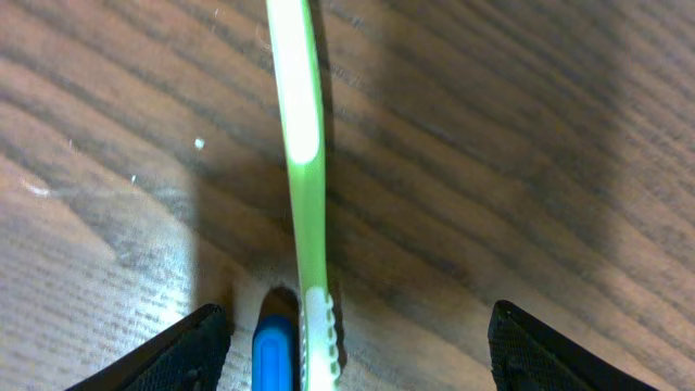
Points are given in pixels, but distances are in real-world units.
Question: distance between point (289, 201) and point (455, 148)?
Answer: 4.8 centimetres.

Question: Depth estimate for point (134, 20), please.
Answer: 8.6 centimetres.

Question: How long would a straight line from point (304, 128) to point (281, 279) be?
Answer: 4.3 centimetres.

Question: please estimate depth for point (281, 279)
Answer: 9.8 centimetres.

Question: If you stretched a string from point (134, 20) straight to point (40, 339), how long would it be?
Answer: 8.7 centimetres.

